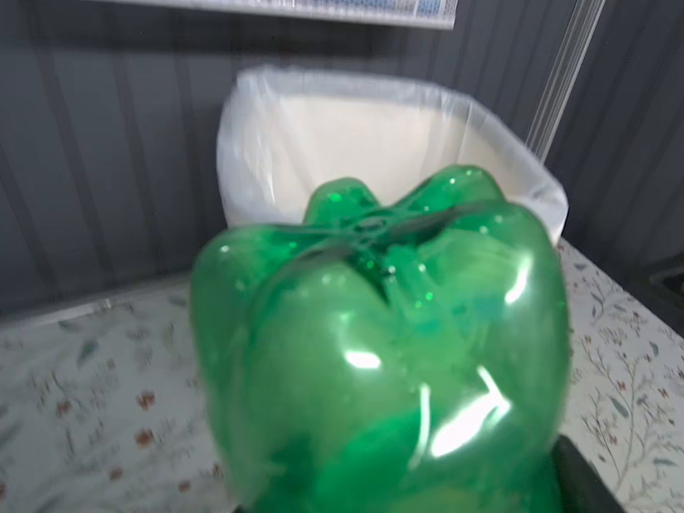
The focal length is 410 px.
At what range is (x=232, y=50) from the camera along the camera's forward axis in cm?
49.1

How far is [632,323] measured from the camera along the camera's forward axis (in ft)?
1.95

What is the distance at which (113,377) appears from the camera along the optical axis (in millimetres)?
505

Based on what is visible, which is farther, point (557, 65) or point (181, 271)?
point (557, 65)

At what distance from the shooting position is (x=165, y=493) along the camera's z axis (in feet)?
1.39

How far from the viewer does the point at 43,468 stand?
440 millimetres

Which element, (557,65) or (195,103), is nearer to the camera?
(195,103)

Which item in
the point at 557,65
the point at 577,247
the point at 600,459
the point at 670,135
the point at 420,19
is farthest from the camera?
the point at 577,247

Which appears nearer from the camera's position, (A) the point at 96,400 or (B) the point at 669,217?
(A) the point at 96,400

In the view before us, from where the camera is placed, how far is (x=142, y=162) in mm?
533

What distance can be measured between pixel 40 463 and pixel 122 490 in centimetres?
7.7

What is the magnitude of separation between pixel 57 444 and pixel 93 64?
33.9 centimetres

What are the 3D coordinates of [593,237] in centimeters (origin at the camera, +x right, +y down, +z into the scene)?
(50.6, -3.3, 74.3)

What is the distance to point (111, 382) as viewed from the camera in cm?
50.2

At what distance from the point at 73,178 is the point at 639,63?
2.676 ft

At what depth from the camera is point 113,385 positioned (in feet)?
1.64

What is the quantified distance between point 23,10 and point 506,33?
0.60 meters

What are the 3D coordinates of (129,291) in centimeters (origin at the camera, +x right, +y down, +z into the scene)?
(-26.2, 3.8, 60.2)

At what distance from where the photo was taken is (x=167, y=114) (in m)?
0.51

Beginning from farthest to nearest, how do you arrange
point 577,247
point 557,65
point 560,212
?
point 577,247, point 557,65, point 560,212

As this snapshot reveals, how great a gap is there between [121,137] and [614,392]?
2.202ft

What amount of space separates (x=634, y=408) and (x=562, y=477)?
558 millimetres

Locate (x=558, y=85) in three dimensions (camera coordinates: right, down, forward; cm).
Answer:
(42.4, -31.3, 72.0)
